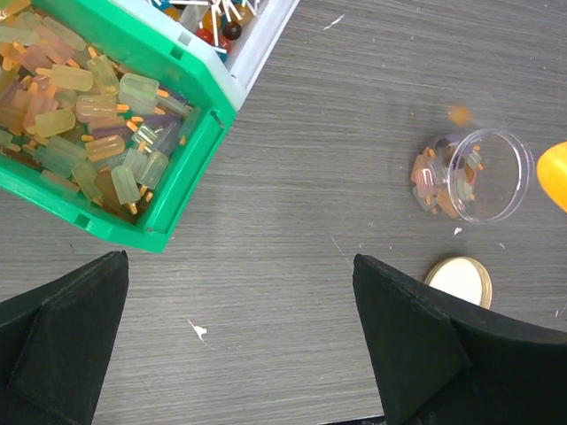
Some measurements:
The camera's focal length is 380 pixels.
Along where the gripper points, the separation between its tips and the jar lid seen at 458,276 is 12.2 cm.
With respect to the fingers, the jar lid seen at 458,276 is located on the right.
